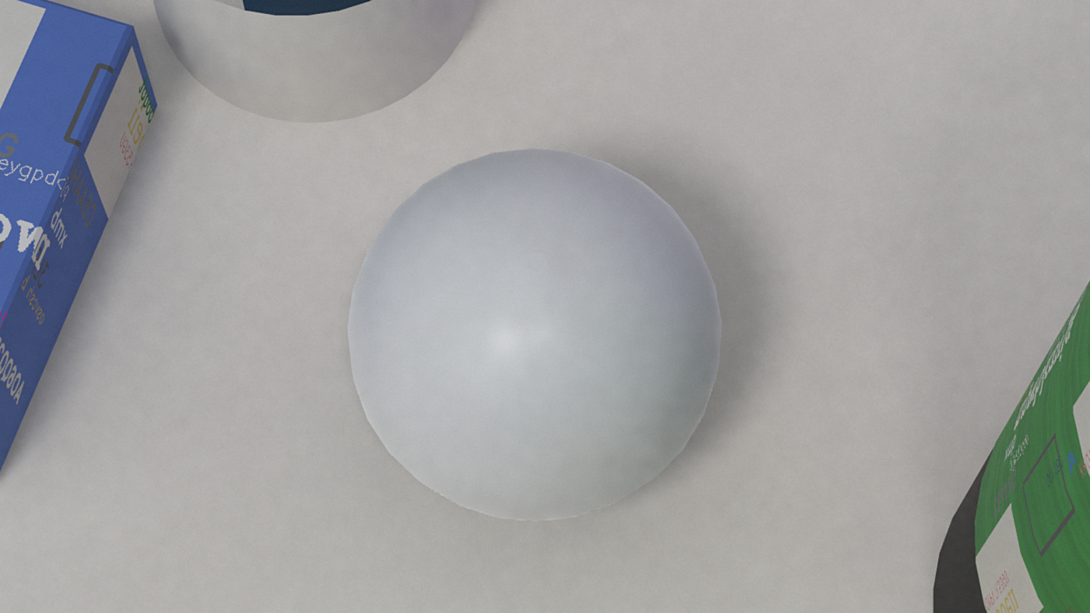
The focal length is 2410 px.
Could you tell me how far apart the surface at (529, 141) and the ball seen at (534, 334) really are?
83 millimeters

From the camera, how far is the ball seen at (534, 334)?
359 millimeters

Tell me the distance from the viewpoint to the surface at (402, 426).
371 millimeters

